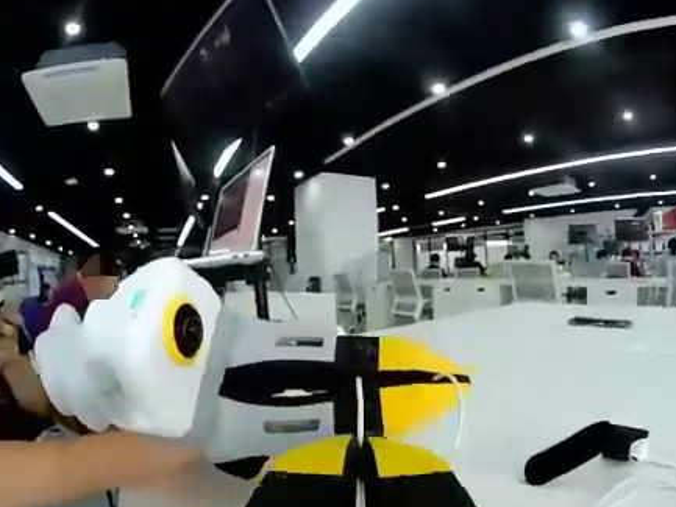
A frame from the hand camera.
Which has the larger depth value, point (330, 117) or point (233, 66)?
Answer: Point (330, 117)
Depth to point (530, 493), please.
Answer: Approx. 0.12 m
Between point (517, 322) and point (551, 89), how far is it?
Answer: Approx. 3.39 m
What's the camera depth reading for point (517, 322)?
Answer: Approx. 0.68 m
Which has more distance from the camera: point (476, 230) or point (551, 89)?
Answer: Point (476, 230)
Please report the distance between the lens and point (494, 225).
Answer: Approx. 5.06 m
